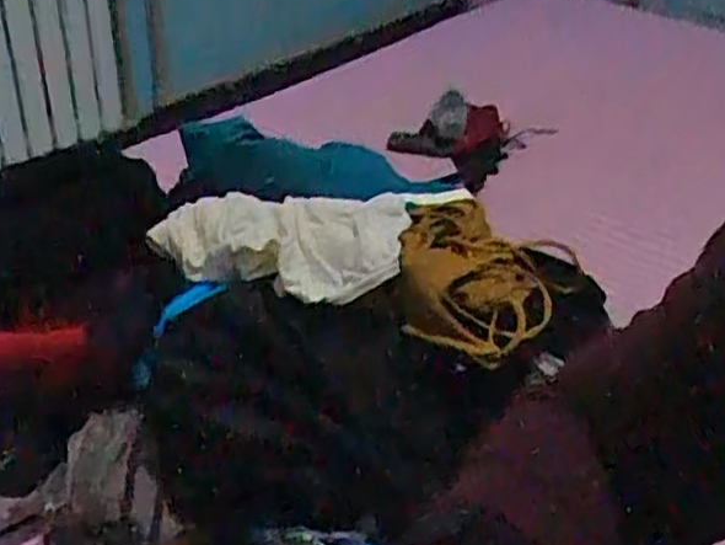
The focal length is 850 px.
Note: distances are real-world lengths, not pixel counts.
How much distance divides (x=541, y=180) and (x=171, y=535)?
2.167 feet

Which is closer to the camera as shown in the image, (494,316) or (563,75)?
(494,316)

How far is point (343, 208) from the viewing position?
0.621 metres

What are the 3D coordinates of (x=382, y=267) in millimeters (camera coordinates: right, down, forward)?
(13, -3, 553)

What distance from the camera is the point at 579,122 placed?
43.73 inches

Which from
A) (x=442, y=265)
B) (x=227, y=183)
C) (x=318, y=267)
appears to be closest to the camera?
(x=318, y=267)

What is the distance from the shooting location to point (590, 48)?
1.102 metres

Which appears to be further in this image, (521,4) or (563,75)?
(563,75)

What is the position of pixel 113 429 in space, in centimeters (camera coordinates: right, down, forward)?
(-17.0, 10.8, 58.4)

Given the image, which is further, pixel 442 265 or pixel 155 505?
pixel 442 265

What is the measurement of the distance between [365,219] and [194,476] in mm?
215

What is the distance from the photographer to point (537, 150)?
109.4cm

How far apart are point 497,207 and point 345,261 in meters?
0.498

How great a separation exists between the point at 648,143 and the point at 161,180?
0.690 m

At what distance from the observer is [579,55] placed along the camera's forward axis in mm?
1129

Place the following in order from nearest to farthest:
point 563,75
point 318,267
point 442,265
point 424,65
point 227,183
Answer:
point 318,267 < point 442,265 < point 227,183 < point 424,65 < point 563,75

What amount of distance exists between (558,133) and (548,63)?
10.6 centimetres

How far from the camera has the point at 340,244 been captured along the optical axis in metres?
0.589

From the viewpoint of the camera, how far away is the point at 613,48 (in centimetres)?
109.3

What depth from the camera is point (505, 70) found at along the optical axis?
106.9 cm

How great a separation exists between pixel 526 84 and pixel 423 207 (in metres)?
0.497

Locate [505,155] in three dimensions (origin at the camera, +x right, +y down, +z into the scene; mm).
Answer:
(186, -151, 1094)

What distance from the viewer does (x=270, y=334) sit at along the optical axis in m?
0.573
